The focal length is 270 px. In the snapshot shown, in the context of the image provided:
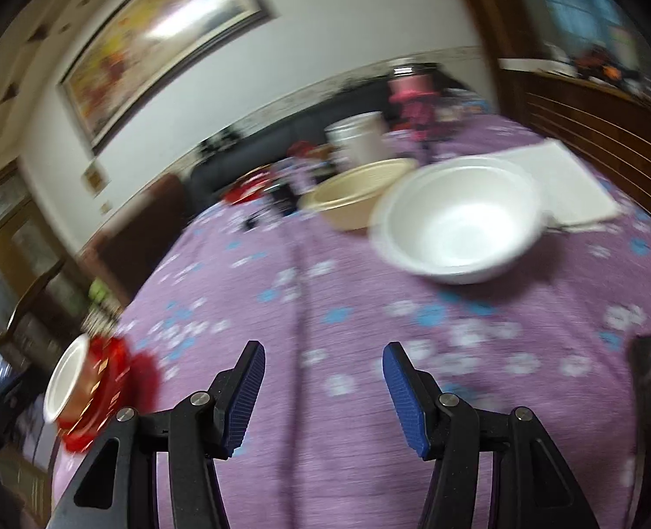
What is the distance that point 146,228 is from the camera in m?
1.35

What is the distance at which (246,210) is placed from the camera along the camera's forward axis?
58.3cm

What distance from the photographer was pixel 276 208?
457 millimetres

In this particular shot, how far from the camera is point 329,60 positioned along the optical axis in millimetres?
1284

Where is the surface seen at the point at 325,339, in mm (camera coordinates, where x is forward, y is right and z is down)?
(224, 0, 65)

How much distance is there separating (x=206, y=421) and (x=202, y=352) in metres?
0.24

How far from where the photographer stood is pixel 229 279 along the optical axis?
37.1 centimetres

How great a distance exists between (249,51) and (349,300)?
1.77 metres

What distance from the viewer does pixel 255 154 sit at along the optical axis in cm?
143.1

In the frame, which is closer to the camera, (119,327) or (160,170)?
(119,327)

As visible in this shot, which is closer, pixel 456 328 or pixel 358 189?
pixel 456 328

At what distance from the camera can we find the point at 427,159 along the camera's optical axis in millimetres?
372

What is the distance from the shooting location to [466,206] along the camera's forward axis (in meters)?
0.25

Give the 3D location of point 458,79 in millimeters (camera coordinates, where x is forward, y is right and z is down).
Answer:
(1237, 836, -1181)

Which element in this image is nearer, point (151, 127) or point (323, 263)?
point (323, 263)

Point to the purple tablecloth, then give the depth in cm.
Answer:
[327,455], 14.3 cm

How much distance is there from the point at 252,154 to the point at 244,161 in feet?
0.20

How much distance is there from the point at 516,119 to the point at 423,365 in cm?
165.6
